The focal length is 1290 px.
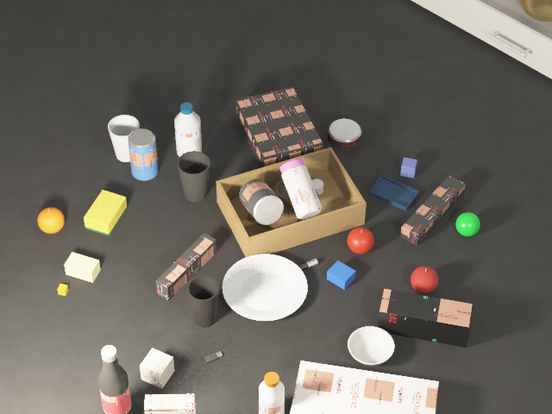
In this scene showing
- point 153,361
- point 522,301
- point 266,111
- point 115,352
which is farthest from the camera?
point 266,111

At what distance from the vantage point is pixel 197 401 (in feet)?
8.97

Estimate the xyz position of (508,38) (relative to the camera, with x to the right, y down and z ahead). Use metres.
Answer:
(0.619, -0.449, 3.428)

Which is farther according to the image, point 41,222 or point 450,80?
point 450,80

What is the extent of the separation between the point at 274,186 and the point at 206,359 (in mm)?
538

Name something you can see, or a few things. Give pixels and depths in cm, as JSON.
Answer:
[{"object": "jar", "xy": [300, 189], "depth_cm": 297.9}, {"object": "bottle", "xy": [114, 384], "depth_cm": 258.1}]

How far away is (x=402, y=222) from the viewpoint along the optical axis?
3077 millimetres

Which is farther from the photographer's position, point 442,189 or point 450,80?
point 450,80

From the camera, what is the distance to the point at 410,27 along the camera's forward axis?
3.56 metres

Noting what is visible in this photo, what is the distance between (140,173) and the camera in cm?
314.2

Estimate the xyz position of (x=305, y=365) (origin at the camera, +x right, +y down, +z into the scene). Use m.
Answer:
(0.063, 0.336, 2.736)

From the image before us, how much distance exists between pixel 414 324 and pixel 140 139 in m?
0.81

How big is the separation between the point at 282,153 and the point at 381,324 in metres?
0.54

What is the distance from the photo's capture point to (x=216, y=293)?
2790mm

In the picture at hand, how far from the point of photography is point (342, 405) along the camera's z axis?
266.9 cm

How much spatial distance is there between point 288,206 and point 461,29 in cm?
83.6

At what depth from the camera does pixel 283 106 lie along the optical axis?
325.3cm

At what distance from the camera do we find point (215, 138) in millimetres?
3265
